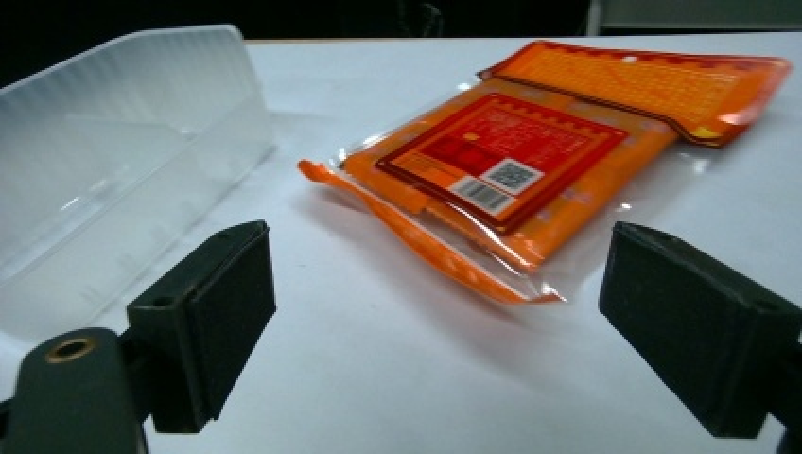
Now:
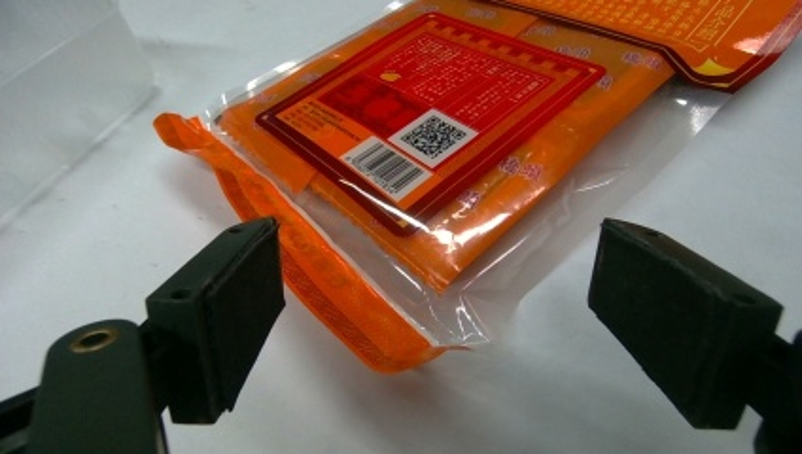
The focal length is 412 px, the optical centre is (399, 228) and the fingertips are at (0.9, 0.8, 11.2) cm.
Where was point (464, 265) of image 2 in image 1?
[546, 256]
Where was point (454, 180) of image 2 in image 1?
[532, 203]
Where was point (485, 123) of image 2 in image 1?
[547, 167]
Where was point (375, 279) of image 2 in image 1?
[482, 265]
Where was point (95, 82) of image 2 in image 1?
[242, 139]
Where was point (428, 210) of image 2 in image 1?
[516, 221]
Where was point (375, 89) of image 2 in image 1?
[462, 145]
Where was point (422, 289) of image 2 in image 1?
[517, 271]
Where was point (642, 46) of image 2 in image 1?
[652, 117]
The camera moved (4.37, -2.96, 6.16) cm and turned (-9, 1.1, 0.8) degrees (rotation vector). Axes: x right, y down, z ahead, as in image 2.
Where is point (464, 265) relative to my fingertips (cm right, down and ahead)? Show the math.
Match in image 1: (546, 256)
Lens distortion: small
With the camera's turn undone = (546, 256) rotated by (9, -1.1, -0.8) degrees = (537, 189)
Disparity in y = 189 − 265 = -76 px
Pixels from centre = 189 − 228 = -39 px
Depth = (focal length × move down − pixels from centre × move ahead) / disparity = (412 × (-2.96) − (-39) × 6.16) / (-76) = (-1219.52 − (-240.24)) / (-76) = -979.28 / (-76) = 12.9 cm
Right of the camera = (x − centre x) × depth / focal length = (464 − 399) × 12.9 / 412 = 2.0 cm
Down from the camera = (y − centre y) × depth / focal length = (265 − 228) × 12.9 / 412 = 1.2 cm
From the fingertips = (right, down, depth) − fingertips = (2.0, 1.2, 12.9) − (0.9, 0.8, 11.2) = (1.1, 0.4, 1.7) cm
Between the fingers? maybe
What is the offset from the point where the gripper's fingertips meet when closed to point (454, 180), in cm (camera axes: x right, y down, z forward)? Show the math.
Match in image 1: (532, 203)
Lens distortion: small
With the camera's turn undone = (532, 203) rotated by (9, -1.1, -0.8) degrees = (525, 135)
Disparity in x = 525 − 454 = 71 px
Pixels from centre = 525 − 399 = 126 px
Depth = (focal length × move right − pixels from centre × move ahead) / disparity = (412 × 4.37 − 126 × 6.16) / 71 = (1800.44 − 776.16) / 71 = 1024.28 / 71 = 14.4 cm
Right of the camera = (x − centre x) × depth / focal length = (454 − 399) × 14.4 / 412 = 1.9 cm
Down from the camera = (y − centre y) × depth / focal length = (180 − 228) × 14.4 / 412 = -1.7 cm
From the fingertips = (right, down, depth) − fingertips = (1.9, -1.7, 14.4) − (0.9, 0.8, 11.2) = (1.0, -2.5, 3.2) cm
Between the fingers? no
